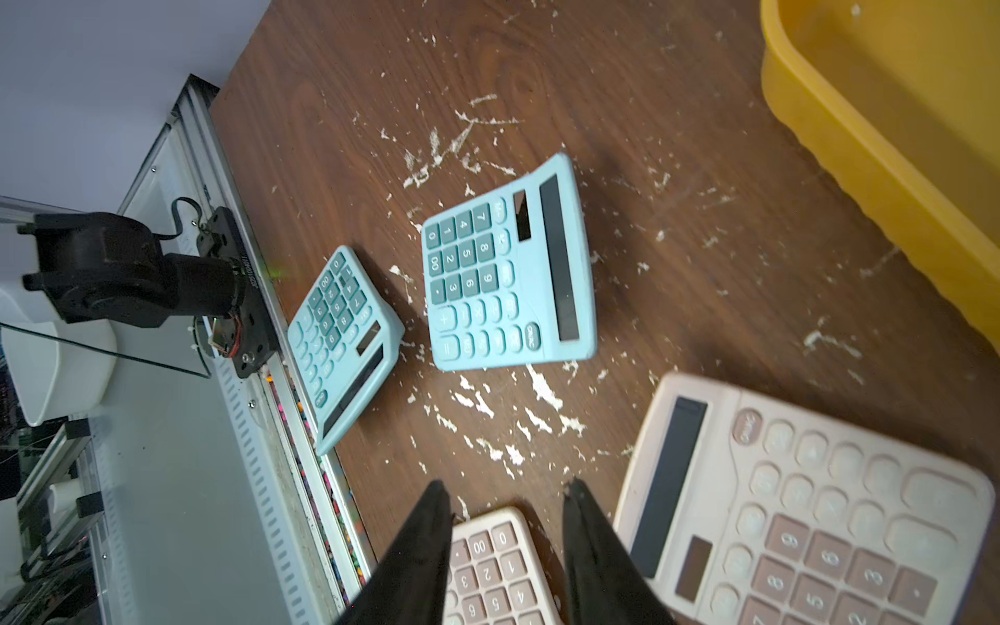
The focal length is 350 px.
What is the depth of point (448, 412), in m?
0.295
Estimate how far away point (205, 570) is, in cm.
43.9
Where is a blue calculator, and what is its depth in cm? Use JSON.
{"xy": [508, 285], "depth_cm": 24.3}
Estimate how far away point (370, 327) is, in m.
0.302
